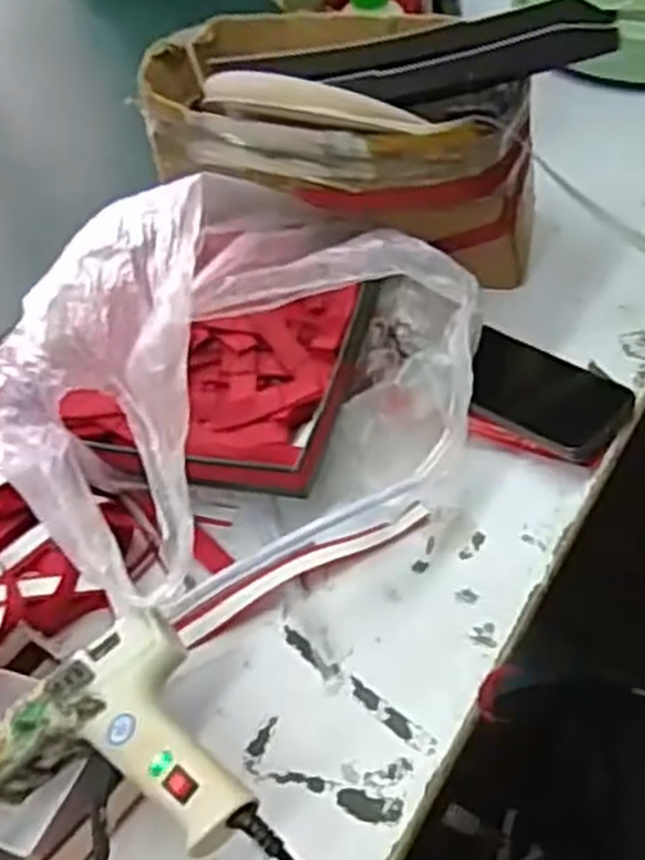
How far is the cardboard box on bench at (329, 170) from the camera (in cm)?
64.2
